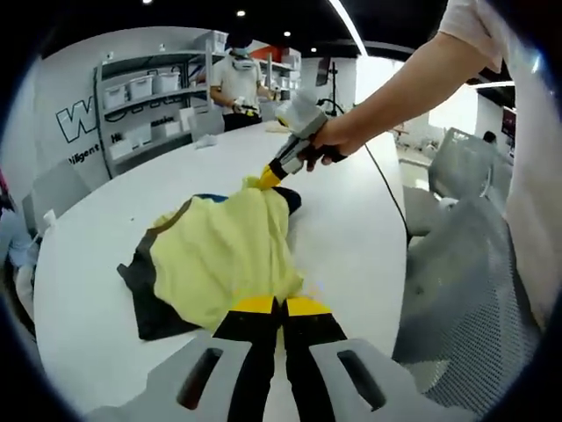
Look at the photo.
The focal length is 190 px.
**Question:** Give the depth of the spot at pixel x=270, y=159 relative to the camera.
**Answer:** Roughly 68.6 centimetres.

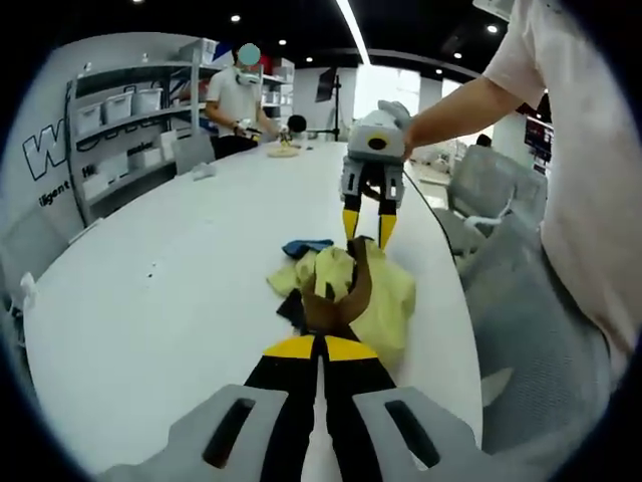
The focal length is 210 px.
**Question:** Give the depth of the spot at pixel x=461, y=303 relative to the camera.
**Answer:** Roughly 30.6 centimetres.

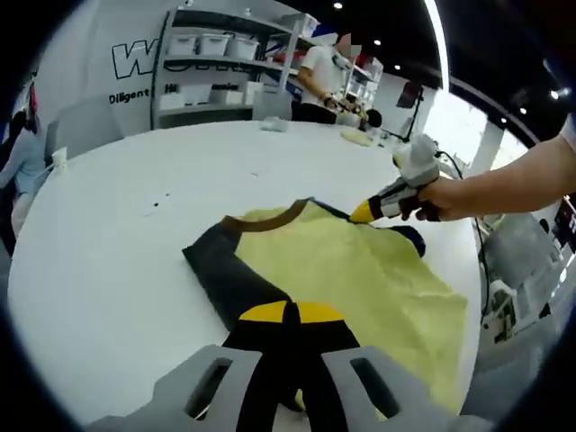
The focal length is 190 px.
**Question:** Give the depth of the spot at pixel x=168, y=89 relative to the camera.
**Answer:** Roughly 154.4 centimetres.

